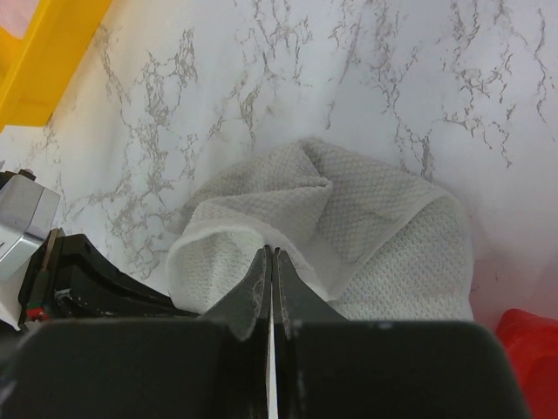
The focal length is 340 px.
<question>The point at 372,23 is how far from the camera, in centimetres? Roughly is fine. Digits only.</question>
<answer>25</answer>
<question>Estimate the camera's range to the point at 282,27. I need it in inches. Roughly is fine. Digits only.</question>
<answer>11</answer>
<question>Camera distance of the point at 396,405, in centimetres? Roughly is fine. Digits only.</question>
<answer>3</answer>
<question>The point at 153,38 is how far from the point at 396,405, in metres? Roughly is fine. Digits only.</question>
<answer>0.37</answer>
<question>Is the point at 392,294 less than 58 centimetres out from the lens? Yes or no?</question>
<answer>Yes</answer>
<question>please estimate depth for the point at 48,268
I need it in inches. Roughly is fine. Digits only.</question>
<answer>8</answer>
